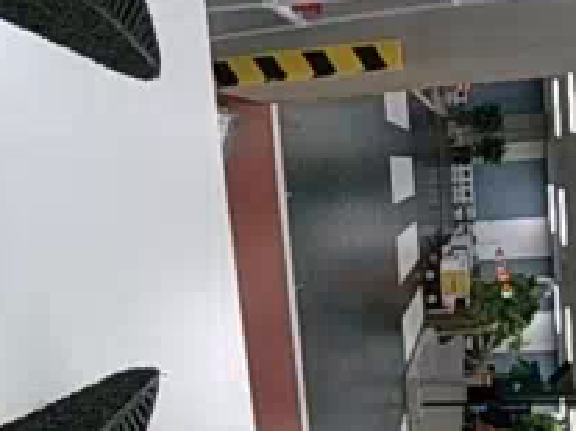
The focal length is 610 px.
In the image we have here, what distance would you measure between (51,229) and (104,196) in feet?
0.20

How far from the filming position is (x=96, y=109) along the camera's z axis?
469mm

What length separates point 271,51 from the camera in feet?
7.52

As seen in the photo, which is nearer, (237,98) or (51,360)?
(51,360)

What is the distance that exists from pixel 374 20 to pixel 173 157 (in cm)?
177.1

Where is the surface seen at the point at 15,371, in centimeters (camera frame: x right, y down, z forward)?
(-15.4, 9.0, 37.8)

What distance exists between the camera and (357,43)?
218.5 centimetres

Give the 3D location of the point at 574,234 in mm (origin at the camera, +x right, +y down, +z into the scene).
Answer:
(4028, 273, 7946)

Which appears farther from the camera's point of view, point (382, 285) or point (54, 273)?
point (382, 285)

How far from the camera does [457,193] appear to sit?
925.0cm

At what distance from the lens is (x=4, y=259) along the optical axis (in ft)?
1.24

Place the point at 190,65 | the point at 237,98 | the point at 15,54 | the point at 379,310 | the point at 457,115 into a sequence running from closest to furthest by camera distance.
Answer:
the point at 15,54, the point at 190,65, the point at 237,98, the point at 379,310, the point at 457,115

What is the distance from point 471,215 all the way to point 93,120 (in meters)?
9.34

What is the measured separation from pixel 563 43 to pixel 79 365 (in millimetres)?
2015

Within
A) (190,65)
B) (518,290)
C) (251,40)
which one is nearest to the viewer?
(190,65)

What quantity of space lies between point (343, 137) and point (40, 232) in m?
4.37

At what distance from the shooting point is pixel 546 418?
901.8 centimetres

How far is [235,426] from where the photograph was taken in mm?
645

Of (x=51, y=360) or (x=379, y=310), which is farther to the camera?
(x=379, y=310)

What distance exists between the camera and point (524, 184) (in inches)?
349.24

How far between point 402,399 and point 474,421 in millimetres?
3700

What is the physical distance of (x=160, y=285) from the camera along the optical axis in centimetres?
53.0

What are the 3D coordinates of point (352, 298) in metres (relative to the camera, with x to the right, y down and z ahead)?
(0.501, 0.639, 4.599)
